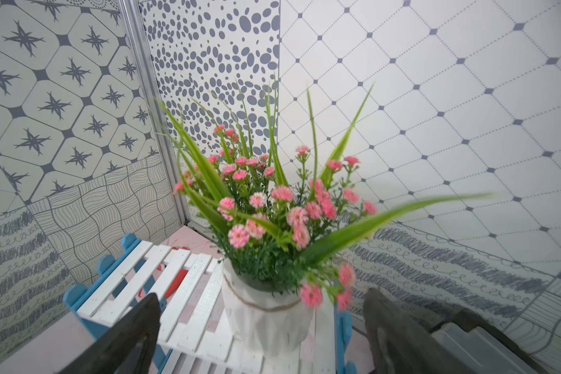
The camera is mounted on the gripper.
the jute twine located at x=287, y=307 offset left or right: 2.0 centimeters right
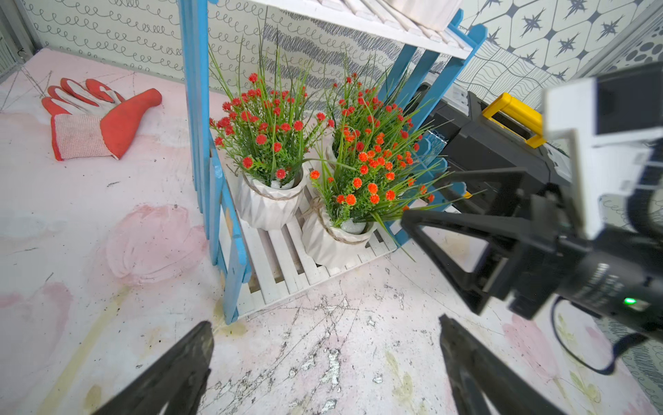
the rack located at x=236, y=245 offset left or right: 6.1 centimeters left
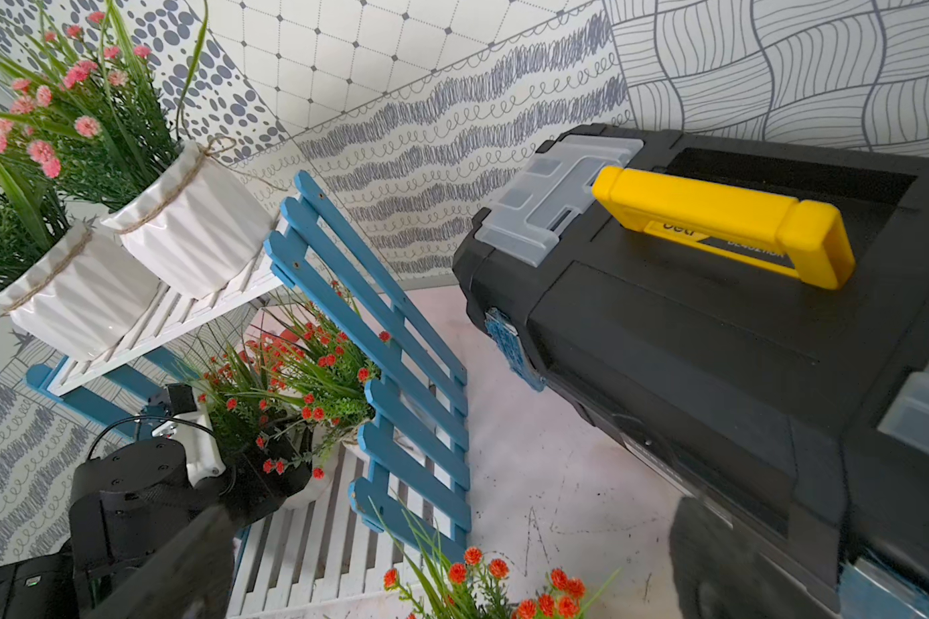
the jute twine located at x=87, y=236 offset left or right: 30.1 centimeters left
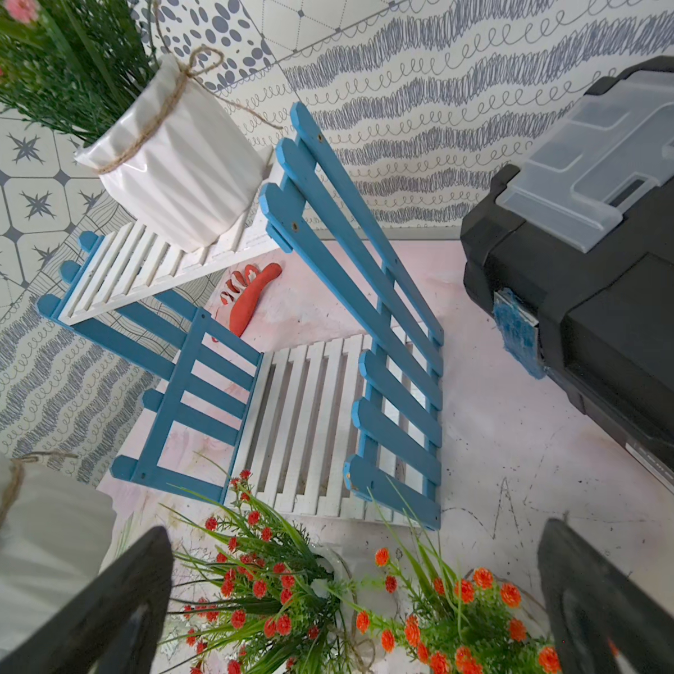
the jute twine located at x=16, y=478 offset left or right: 20.2 centimeters left
